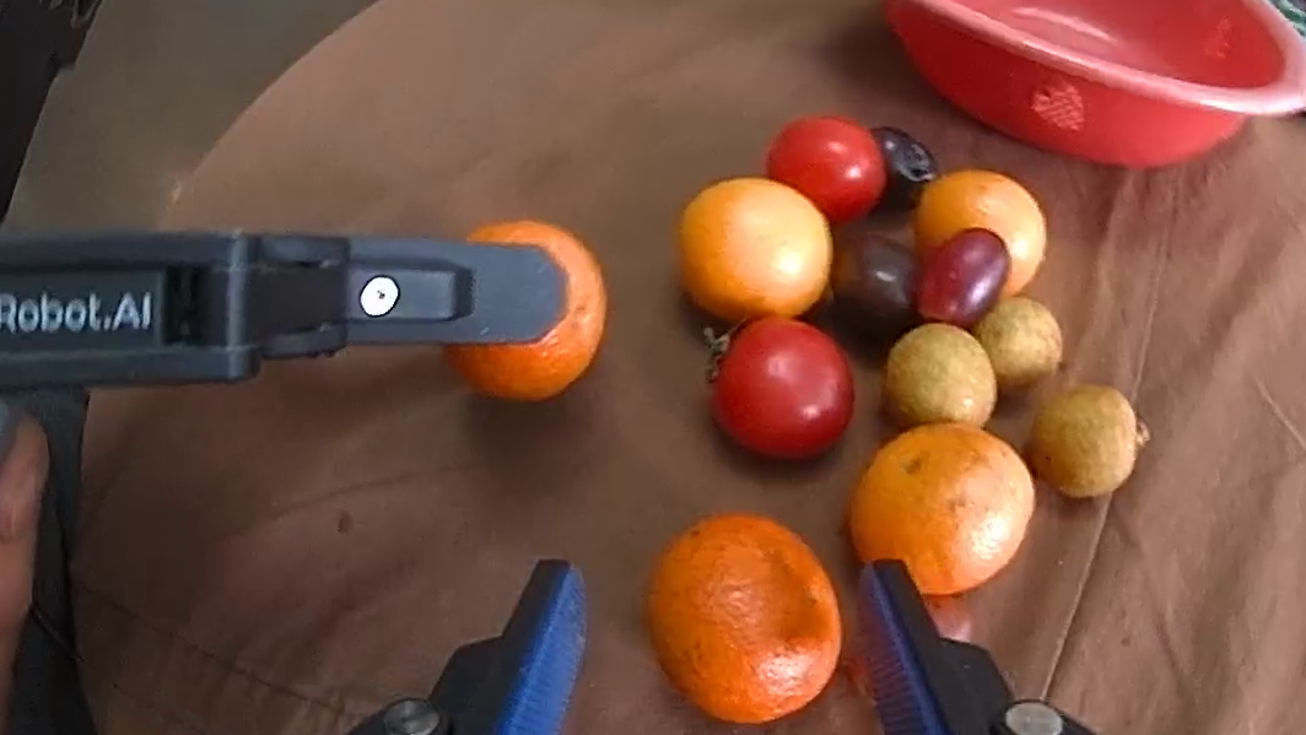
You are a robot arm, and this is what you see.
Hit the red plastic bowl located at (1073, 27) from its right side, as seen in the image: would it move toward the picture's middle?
yes
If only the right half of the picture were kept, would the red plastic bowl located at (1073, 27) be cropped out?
no
